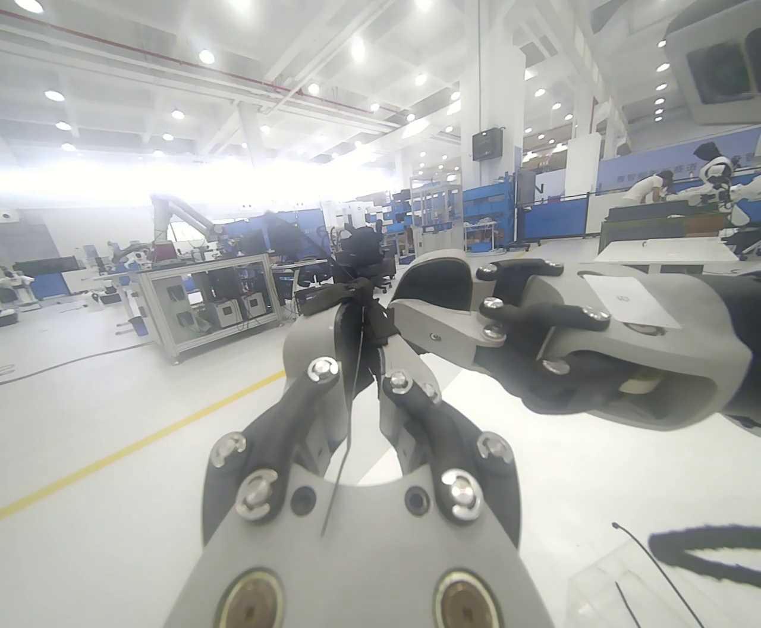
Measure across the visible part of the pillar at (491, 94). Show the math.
Actual size ≈ 152.8 cm
Endpoints: (461, 94), (524, 94)
Apparent size = 524 - 461 = 63 px
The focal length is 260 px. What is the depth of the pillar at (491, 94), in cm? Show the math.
Distance = focal length × actual size / apparent size = 260 × 152.8 / 63 = 630.6 cm
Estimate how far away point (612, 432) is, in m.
0.45
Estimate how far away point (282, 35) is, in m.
7.66
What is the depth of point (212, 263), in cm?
283.2
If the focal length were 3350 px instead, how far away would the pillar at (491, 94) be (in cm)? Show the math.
Distance = focal length × actual size / apparent size = 3350 × 152.8 / 63 = 8125.1 cm
